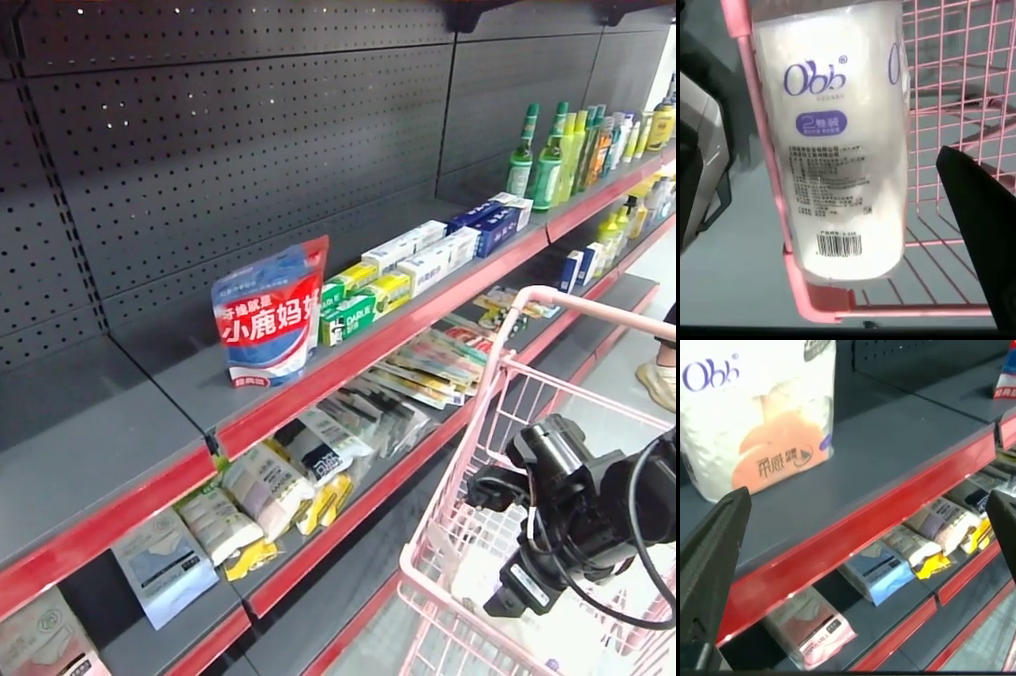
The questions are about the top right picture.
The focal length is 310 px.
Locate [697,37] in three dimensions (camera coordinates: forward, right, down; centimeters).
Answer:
(77.7, -40.8, -35.8)

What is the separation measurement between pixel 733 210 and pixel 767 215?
110mm

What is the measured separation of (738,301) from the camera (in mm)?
1142

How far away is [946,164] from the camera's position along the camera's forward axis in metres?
0.129

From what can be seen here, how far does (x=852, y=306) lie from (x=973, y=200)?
19.7 cm

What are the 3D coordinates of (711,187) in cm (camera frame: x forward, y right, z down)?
(71.2, -33.5, 5.0)

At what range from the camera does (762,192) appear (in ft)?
3.047

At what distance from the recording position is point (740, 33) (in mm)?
174

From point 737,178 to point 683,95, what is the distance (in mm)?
331

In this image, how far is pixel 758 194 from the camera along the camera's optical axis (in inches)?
36.60

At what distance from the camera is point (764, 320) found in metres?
1.210

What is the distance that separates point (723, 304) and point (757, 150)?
0.687m

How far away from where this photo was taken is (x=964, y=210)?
117 millimetres

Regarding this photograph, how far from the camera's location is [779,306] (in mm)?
1179

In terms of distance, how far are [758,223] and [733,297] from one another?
1.253ft

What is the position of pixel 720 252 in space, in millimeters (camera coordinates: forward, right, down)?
(1014, -443, 296)

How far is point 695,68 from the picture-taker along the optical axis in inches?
31.55
